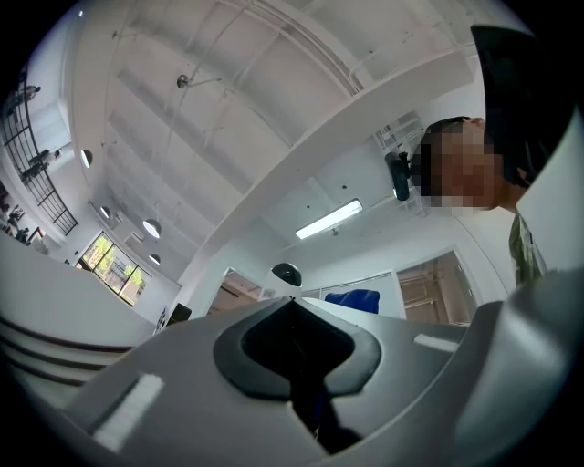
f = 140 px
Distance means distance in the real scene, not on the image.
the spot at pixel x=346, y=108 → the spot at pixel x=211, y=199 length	3.52 meters
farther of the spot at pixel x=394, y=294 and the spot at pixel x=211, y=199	The spot at pixel x=211, y=199
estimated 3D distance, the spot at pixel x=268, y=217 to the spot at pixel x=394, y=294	3.02 meters
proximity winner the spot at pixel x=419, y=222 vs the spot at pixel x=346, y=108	The spot at pixel x=346, y=108
